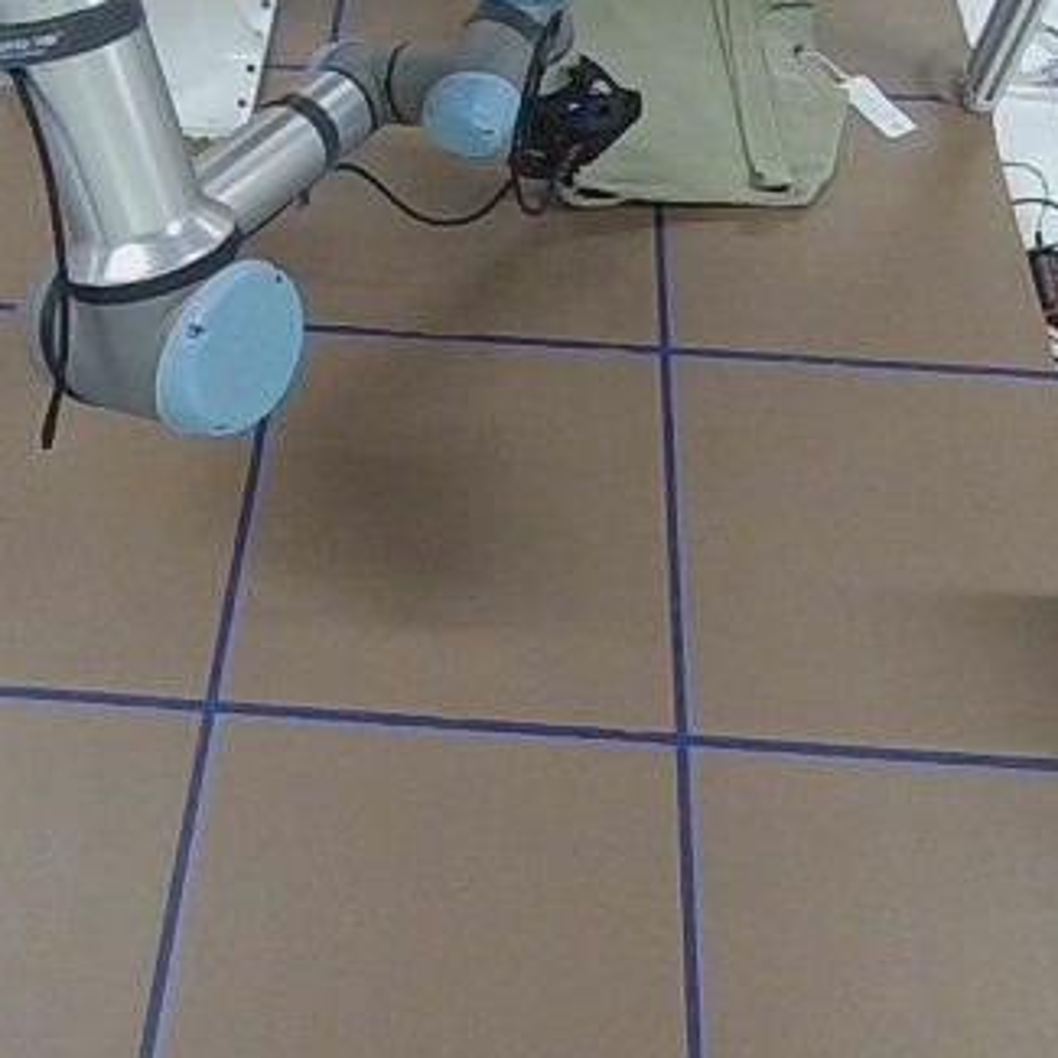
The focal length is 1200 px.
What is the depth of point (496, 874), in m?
0.946
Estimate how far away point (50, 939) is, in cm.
91.5
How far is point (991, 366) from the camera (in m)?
1.223
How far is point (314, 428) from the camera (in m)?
1.183
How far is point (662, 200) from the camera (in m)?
1.344
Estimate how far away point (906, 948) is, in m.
0.913
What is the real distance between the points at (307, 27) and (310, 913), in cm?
104.0
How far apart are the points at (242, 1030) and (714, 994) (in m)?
0.350
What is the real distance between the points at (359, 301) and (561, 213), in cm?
25.5
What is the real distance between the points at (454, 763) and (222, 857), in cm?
19.8
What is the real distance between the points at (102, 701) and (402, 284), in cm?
51.7
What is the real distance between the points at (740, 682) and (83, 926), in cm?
56.5
